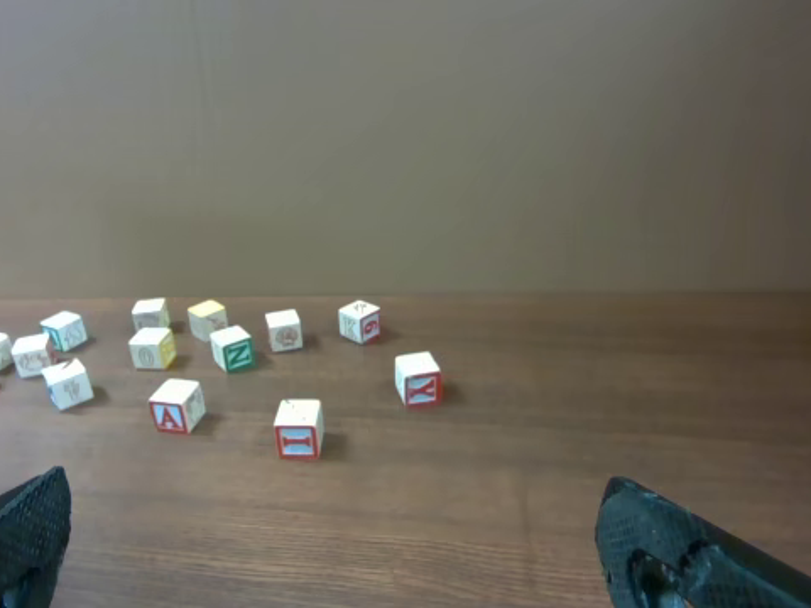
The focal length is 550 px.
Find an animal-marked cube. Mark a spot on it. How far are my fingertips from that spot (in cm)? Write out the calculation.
Where the fingertips would meet: at (333, 504), depth ≈ 9.5 cm
Animal-marked cube: at (299, 414), depth ≈ 38.4 cm
Forward = object depth - fingertip depth = 38.4 - 9.5 = 28.9 cm
Right of the fingertips ≈ -2.4 cm
Down from the fingertips ≈ 4.3 cm
Distance = sqrt(forward^2 + right^2 + down^2) = sqrt(28.9^2 + (-2.4)^2 + 4.3^2) = 29.3 cm
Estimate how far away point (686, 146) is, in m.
0.516
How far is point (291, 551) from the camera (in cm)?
31.3
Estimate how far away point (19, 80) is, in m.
0.582
